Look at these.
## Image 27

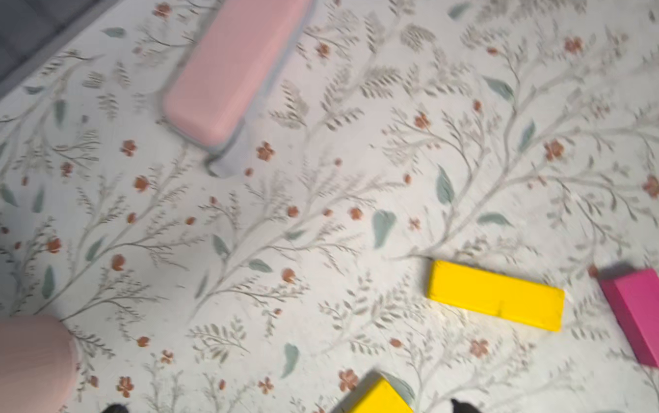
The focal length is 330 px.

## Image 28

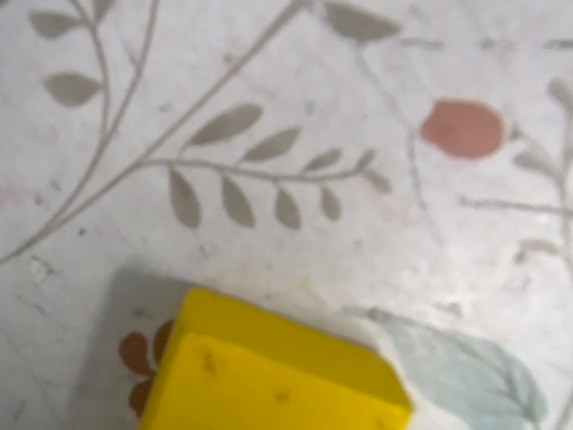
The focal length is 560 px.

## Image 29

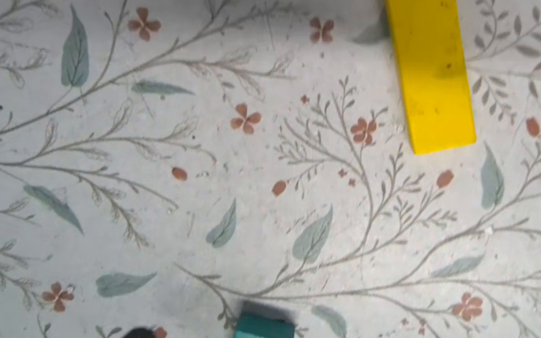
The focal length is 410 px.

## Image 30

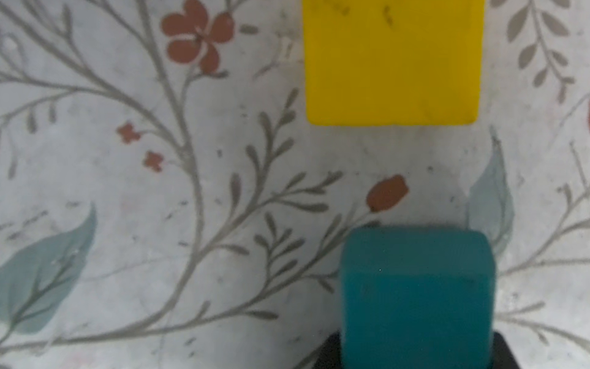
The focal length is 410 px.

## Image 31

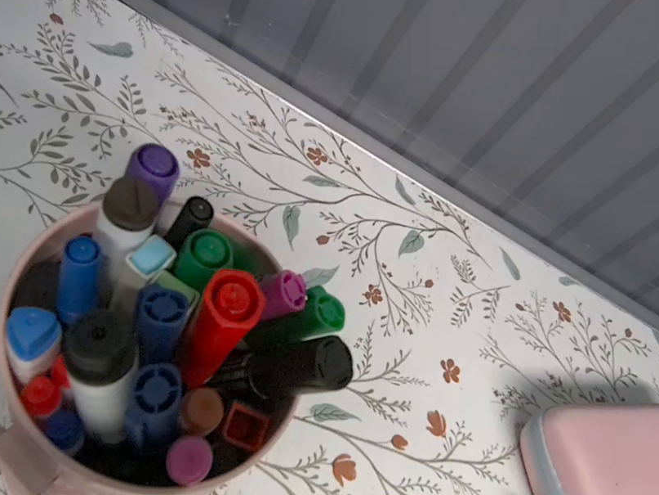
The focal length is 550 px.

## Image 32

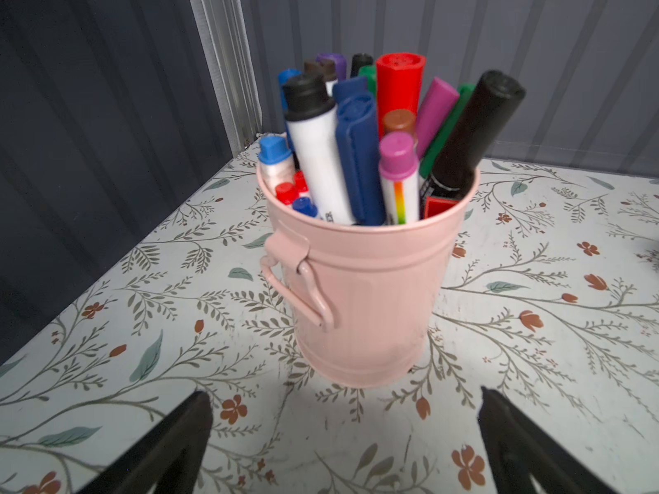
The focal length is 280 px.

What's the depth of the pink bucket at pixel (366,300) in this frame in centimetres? 11 centimetres.
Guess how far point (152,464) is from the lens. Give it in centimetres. 7 centimetres.
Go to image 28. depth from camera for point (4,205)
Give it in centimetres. 7 centimetres.
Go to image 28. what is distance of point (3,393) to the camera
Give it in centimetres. 8 centimetres.
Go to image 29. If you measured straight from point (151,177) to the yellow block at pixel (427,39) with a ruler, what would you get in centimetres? 14 centimetres.
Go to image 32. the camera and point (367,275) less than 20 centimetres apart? Yep.
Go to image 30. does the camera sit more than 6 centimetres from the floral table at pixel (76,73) Yep.
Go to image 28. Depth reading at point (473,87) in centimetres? 7 centimetres.
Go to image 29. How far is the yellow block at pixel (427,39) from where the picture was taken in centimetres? 16 centimetres.
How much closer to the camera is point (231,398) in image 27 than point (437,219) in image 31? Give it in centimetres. 18 centimetres.
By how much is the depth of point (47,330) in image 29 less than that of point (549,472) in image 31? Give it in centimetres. 7 centimetres.
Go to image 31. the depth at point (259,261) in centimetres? 19 centimetres.
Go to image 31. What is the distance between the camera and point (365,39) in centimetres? 43 centimetres.
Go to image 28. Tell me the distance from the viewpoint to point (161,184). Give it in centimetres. 7 centimetres.
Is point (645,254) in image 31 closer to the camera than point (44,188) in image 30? Nope.
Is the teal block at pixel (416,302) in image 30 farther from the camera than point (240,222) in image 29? Nope.
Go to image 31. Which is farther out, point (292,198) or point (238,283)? Point (292,198).
